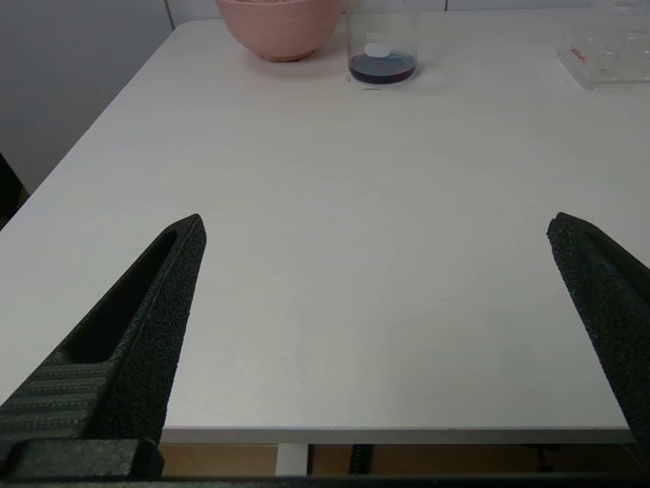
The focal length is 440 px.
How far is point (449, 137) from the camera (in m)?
0.379
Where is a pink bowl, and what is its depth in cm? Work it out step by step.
Location: (282, 29)
Opposite edges: (229, 30), (334, 30)
Apparent size = 334 - 229 = 105 px
Physical size ≈ 11.6 cm
Depth = focal length · physical size / apparent size = 440 · 11.6 / 105 = 48.6 cm
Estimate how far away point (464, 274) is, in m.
0.270
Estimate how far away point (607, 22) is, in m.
0.504
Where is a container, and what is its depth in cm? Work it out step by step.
Location: (387, 66)
Opposite edges: (348, 42), (418, 42)
Apparent size = 418 - 348 = 70 px
Physical size ≈ 7.4 cm
Depth = focal length · physical size / apparent size = 440 · 7.4 / 70 = 46.5 cm
